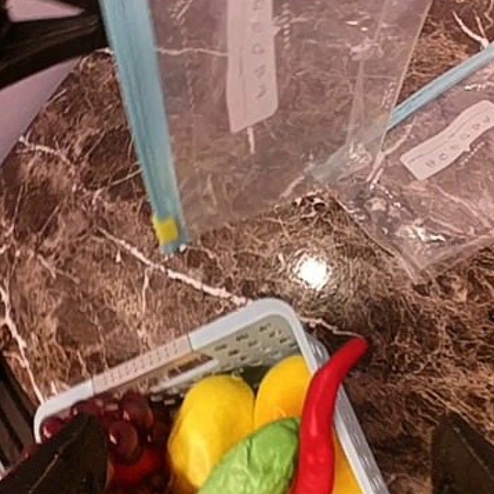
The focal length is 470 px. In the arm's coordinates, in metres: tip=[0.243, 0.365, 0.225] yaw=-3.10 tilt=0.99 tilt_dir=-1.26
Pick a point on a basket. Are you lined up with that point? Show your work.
Basket: at (257, 336)
Where the gripper would land if lowered straight down: (398, 432)
Offset right in the picture ~ -0.071 m
Offset up in the picture ~ 0.061 m
Picture right, in the arm's axes = (cos(yaw), sin(yaw)) = (cos(-3.10), sin(-3.10)) = (-0.999, -0.042)
Picture up, in the arm's axes = (-sin(yaw), cos(yaw)) = (0.042, -0.999)
Move = offset right * picture right + offset up * picture up = -0.071 * (-0.999, -0.042) + 0.061 * (0.042, -0.999) = (0.073, -0.058) m
Goal = tip + move = (0.243, 0.365) + (0.073, -0.058) = (0.316, 0.307) m
Distance to move = sqrt(0.073**2 + (-0.058)**2) = 0.093 m
Lined up (within 0.02 m)? 0.093 >= 0.02, so no
